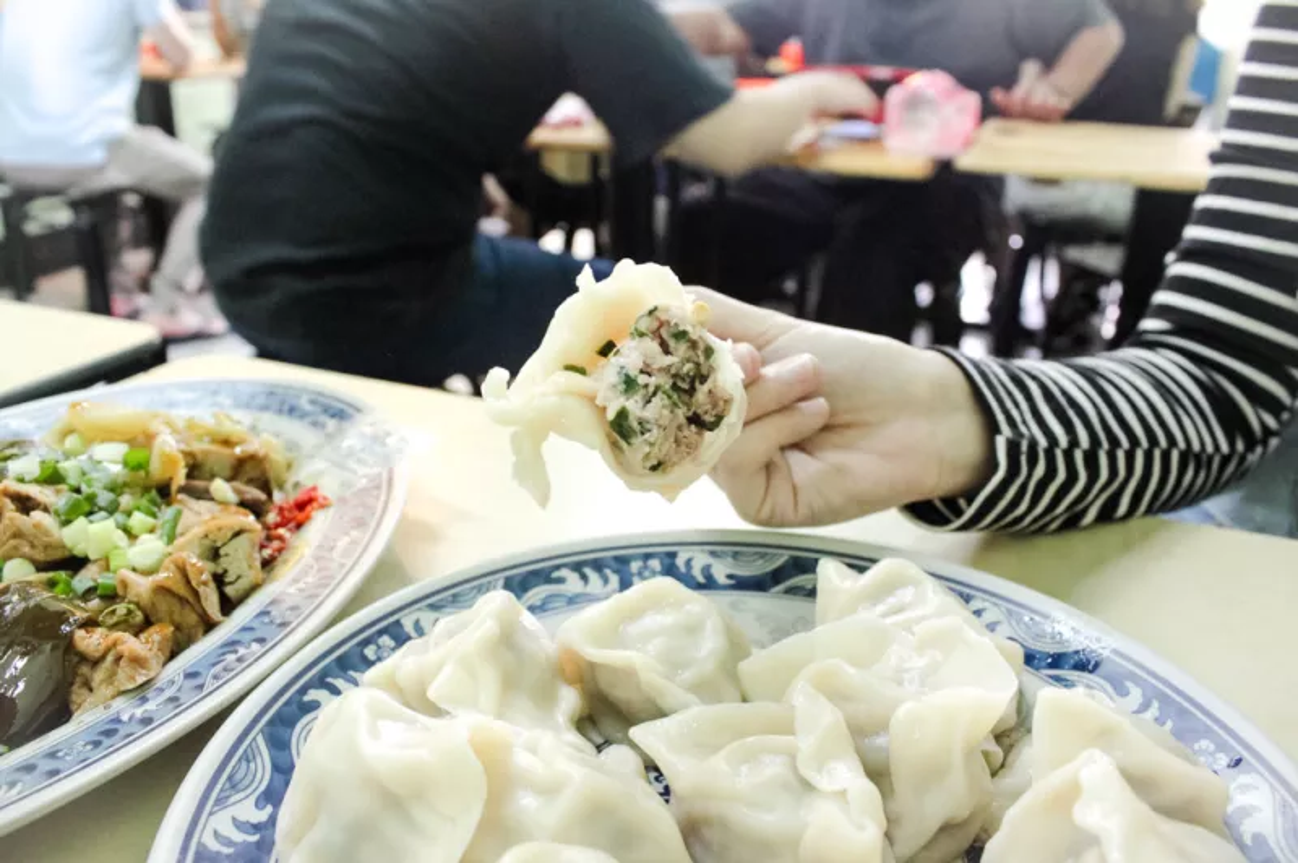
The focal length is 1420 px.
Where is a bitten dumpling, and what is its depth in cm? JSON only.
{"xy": [625, 385], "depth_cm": 39.5}
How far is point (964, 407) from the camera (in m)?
0.434
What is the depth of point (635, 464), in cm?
39.9
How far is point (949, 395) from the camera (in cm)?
43.4
